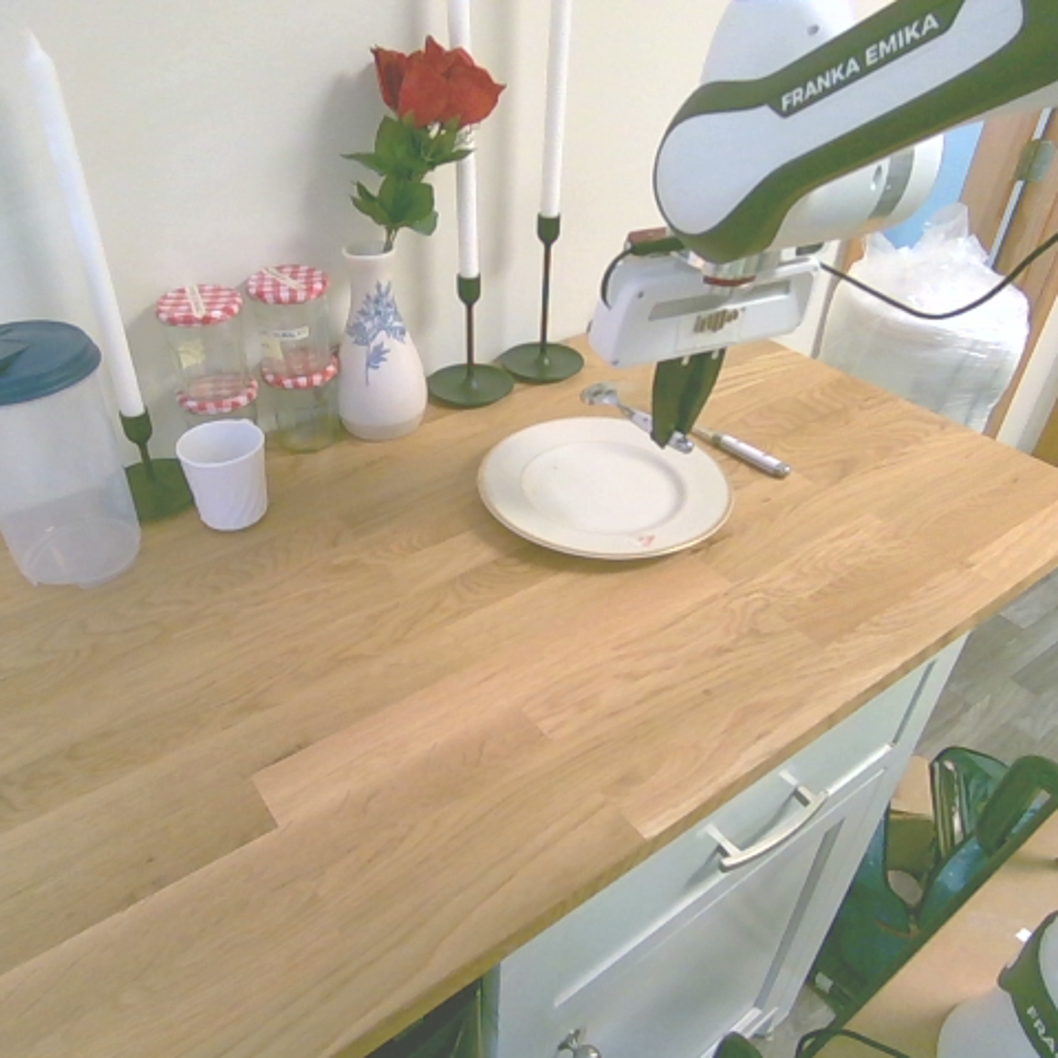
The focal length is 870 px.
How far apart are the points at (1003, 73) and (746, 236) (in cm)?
14.5
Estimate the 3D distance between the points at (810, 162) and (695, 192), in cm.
6.8
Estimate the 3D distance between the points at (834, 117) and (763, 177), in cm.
4.6
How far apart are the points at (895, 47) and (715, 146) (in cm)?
10.1
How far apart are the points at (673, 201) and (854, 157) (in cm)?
10.8
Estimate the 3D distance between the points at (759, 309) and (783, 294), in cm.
2.4
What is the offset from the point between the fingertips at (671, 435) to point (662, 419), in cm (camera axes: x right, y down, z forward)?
-1.2, -1.2, -1.8
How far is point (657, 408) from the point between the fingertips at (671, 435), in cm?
3.2
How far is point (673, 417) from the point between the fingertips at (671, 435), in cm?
3.3
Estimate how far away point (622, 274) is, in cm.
63.4
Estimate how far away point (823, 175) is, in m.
0.44
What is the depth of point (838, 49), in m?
0.41
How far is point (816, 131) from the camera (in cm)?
42.9
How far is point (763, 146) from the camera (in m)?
0.45
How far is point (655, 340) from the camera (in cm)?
67.0
